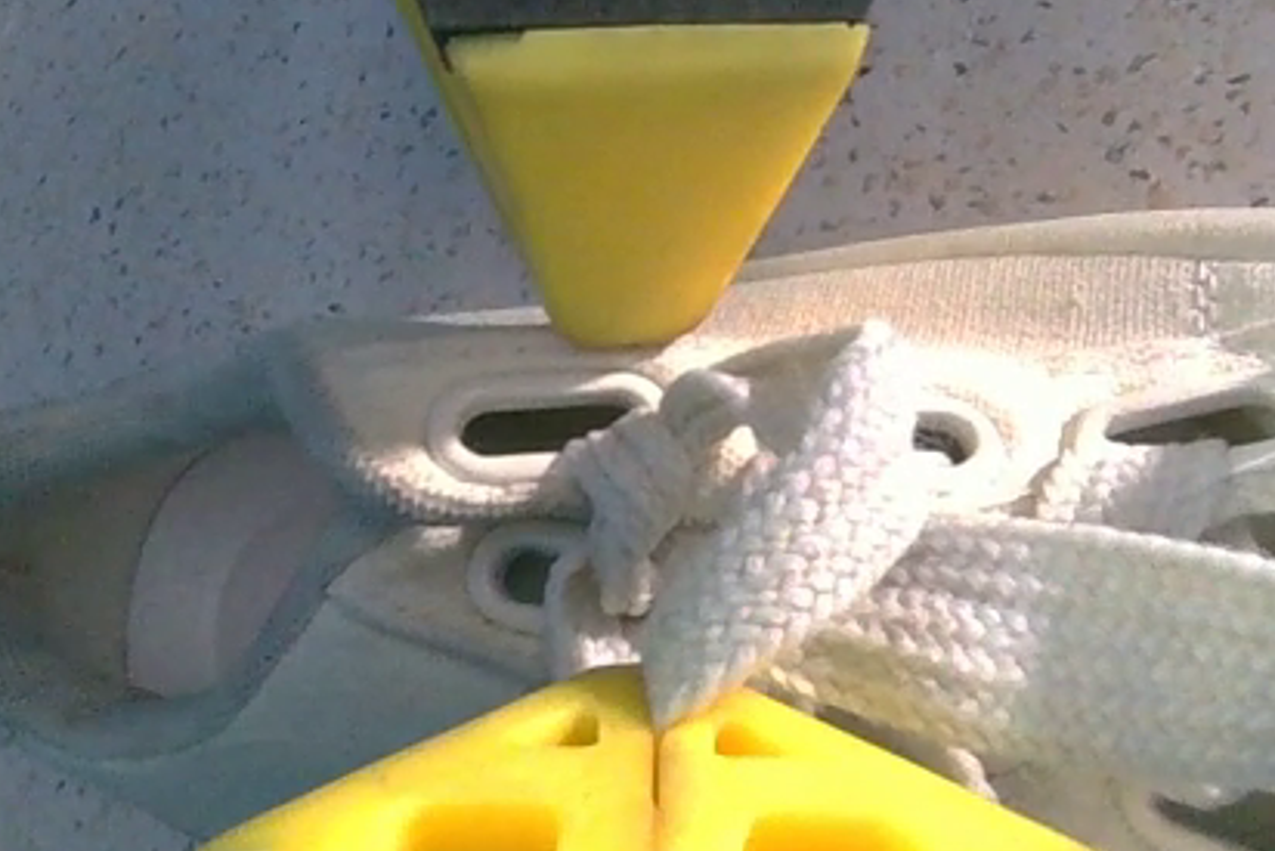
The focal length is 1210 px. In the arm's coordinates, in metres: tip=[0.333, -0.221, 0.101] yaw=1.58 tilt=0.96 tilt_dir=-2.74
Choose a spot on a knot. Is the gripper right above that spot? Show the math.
Knot: pixel (651, 450)
Spot straight below the gripper: (976, 769)
Gap right in the picture ≈ -0.005 m
Gap up in the picture ≈ 0.026 m
Picture right, in the arm's axes = (cos(yaw), sin(yaw)) = (cos(1.58), sin(1.58)) = (-0.009, 1.000)
Picture up, in the arm's axes = (-sin(yaw), cos(yaw)) = (-1.000, -0.009)
Move = gap right × picture right + gap up × picture up = -0.005 × (-0.009, 1.000) + 0.026 × (-1.000, -0.009) = (-0.026, -0.005) m
Goal = tip + move = (0.333, -0.221) + (-0.026, -0.005) = (0.307, -0.226) m
Distance to move = √((-0.026)² + (-0.005)²) = 0.026 m
Lined up (within 0.02 m)? 0.026 ≥ 0.02, so no
